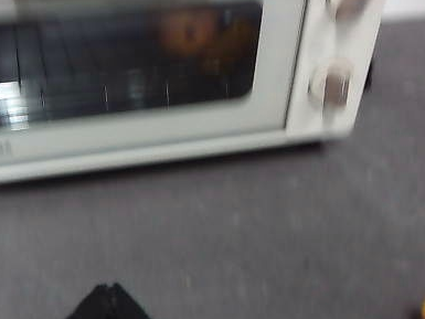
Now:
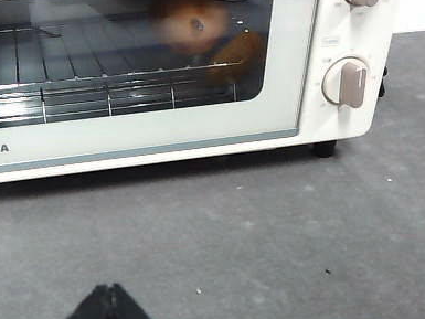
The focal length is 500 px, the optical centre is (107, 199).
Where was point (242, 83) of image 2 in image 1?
[232, 84]
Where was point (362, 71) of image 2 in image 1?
[345, 75]
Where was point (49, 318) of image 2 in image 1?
[51, 307]
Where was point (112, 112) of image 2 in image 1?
[109, 110]
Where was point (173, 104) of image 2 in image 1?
[167, 102]
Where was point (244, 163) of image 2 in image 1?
[234, 157]
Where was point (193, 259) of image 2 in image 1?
[184, 252]
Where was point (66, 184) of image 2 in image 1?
[66, 177]
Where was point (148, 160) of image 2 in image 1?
[143, 156]
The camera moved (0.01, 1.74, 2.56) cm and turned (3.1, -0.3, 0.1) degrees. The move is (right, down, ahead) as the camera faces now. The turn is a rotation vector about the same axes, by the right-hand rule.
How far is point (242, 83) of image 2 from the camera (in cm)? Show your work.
In image 1: (232, 84)
Lens distortion: small
Corrected for the turn = (232, 84) rotated by (-3.1, 0.3, -0.1) degrees = (233, 112)
Shift in y = 112 - 83 = 29 px
Pixels from centre = 112 - 199 = -87 px
Depth = (focal length * move down - pixels from centre * move ahead) / shift = (500 * 1.74 - (-87) * 2.56) / 29 = (870 - (-222.72)) / 29 = 1092.72 / 29 = 37.7 cm
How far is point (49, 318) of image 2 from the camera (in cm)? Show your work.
In image 1: (51, 307)
Lens distortion: small
Corrected for the turn = (51, 307) rotated by (-3.1, 0.3, -0.1) degrees = (53, 336)
Shift in y = 336 - 318 = 18 px
Pixels from centre = 336 - 199 = 137 px
Depth = (focal length * move down - pixels from centre * move ahead) / shift = (500 * 1.74 - 137 * 2.56) / 18 = (870 - 350.72) / 18 = 519.28 / 18 = 28.8 cm
